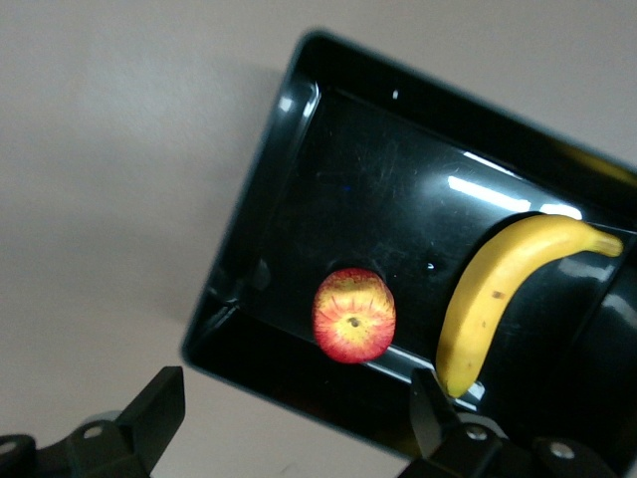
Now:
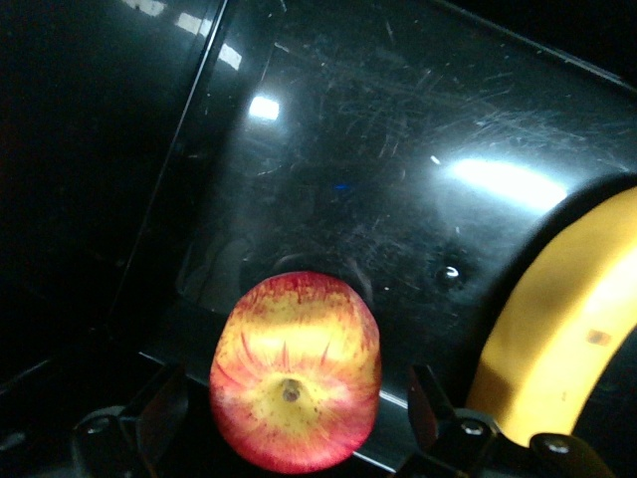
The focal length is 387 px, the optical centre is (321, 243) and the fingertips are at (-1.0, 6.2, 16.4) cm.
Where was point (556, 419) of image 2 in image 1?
[480, 337]
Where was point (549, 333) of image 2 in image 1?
[476, 294]
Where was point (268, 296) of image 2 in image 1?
[338, 280]
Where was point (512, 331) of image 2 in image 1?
[459, 295]
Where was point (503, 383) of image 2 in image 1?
[455, 321]
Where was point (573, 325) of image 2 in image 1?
[486, 289]
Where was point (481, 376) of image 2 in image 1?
[446, 320]
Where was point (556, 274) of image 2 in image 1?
[480, 264]
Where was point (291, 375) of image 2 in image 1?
[355, 314]
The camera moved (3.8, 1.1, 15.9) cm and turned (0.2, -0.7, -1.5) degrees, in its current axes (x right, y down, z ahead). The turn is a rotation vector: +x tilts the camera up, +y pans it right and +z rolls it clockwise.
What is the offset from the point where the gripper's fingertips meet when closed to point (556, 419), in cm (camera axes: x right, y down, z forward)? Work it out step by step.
Same point in image 1: (480, 337)
Lens distortion: small
With the camera's turn undone = (480, 337) rotated by (-0.2, 0.7, 1.5) degrees = (483, 343)
Shift in y = 343 - 419 = -76 px
Pixels from centre = 343 - 243 = 100 px
Depth = (focal length * move down - pixels from centre * move ahead) / shift = (387 * 1.1 - 100 * 15.9) / (-76) = (425.7 - 1590) / (-76) = -1164.3 / (-76) = 15.3 cm
Right of the camera ~ 9.4 cm
Down from the camera ~ 7.1 cm
Offset = (right, down, depth) - fingertips = (9.4, 7.1, 15.3) - (-1.0, 6.2, 16.4) = (10.4, 0.9, -1.1) cm
Between the fingers? no
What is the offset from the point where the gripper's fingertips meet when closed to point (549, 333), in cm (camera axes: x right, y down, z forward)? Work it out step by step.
Same point in image 1: (476, 294)
Lens distortion: small
With the camera's turn undone = (476, 294) rotated by (-0.2, 0.7, 1.5) degrees = (480, 300)
Shift in x = 480 - 549 = -69 px
Pixels from centre = 480 - 321 = 159 px
Depth = (focal length * move right - pixels from centre * move ahead) / shift = (387 * 3.8 - 159 * 15.9) / (-69) = (1470.6 - 2528.1) / (-69) = -1057.5 / (-69) = 15.3 cm
Right of the camera = (x - centre x) * depth / focal length = (549 - 321) * 15.3 / 387 = 9.0 cm
Down from the camera = (y - centre y) * depth / focal length = (333 - 243) * 15.3 / 387 = 3.6 cm
Offset = (right, down, depth) - fingertips = (9.0, 3.6, 15.3) - (-1.0, 6.2, 16.4) = (10.0, -2.6, -1.1) cm
Between the fingers? no
